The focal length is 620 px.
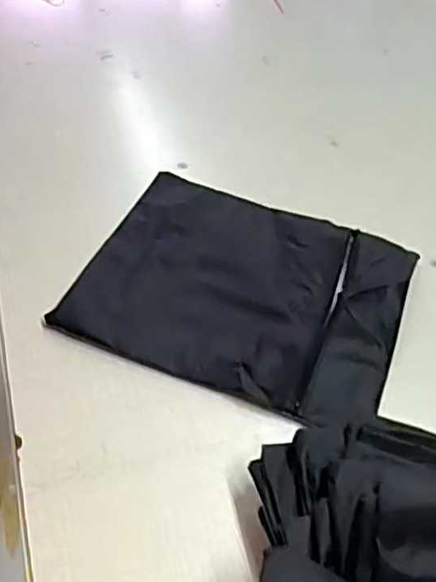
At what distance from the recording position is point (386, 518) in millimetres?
448

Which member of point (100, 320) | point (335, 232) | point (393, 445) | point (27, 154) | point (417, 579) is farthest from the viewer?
point (27, 154)

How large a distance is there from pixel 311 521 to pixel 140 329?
9.20 inches

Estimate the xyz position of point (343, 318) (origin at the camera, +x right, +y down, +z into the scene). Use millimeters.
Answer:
(118, 24, 610)

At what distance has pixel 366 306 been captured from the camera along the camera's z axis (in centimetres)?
62.4

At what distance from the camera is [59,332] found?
59.0 cm

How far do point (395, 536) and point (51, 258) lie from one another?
41.5 cm

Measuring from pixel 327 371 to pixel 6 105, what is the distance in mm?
630

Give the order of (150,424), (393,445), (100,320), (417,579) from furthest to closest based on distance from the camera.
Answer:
(100,320), (150,424), (393,445), (417,579)

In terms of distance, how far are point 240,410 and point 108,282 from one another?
18.9cm

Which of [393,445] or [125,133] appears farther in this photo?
[125,133]

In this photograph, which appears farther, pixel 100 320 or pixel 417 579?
pixel 100 320

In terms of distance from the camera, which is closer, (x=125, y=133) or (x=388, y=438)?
(x=388, y=438)

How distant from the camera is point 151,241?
0.68 m

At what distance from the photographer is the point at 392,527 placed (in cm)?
44.6

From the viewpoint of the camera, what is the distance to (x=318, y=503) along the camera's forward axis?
0.46 metres

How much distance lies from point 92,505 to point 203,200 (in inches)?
14.97

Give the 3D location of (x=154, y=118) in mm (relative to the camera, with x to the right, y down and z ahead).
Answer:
(-96, -260, 908)

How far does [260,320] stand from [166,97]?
463 millimetres

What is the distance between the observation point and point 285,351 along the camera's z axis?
1.917 feet

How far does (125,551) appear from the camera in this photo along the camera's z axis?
474 millimetres

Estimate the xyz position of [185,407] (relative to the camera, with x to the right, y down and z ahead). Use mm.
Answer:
(-29, 100, 551)

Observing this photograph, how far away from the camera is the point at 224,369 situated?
1.877ft
